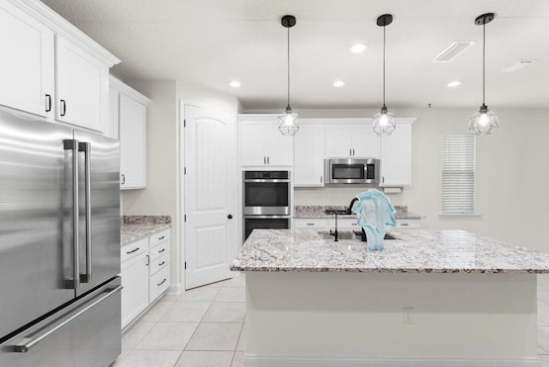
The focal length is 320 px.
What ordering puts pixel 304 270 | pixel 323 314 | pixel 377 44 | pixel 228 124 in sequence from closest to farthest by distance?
pixel 304 270, pixel 323 314, pixel 377 44, pixel 228 124

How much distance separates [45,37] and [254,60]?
72.9 inches

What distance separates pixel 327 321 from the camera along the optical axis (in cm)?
226

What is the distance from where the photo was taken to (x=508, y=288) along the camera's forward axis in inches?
85.1

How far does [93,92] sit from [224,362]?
2231mm

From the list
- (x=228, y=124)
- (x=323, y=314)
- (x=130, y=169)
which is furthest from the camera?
(x=228, y=124)

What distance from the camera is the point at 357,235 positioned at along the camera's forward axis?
9.61 ft

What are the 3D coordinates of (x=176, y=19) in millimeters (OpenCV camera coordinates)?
(-753, -1267, 2502)

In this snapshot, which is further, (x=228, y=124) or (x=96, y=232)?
(x=228, y=124)

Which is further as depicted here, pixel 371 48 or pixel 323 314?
pixel 371 48

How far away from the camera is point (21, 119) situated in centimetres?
155

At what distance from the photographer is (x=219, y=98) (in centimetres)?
444

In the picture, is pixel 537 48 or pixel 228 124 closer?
pixel 537 48

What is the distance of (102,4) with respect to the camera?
2.30 m

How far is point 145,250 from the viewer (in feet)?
10.8

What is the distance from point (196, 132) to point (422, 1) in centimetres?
287

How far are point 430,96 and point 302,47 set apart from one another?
258cm

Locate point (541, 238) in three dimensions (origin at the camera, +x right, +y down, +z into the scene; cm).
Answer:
(446, 93, 520)

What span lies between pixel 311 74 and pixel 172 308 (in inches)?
120

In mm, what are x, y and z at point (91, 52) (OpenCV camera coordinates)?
(-1315, -940, 2355)

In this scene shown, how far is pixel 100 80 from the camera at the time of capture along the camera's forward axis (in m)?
2.49

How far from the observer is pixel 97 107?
245cm

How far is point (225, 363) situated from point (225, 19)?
8.60 feet
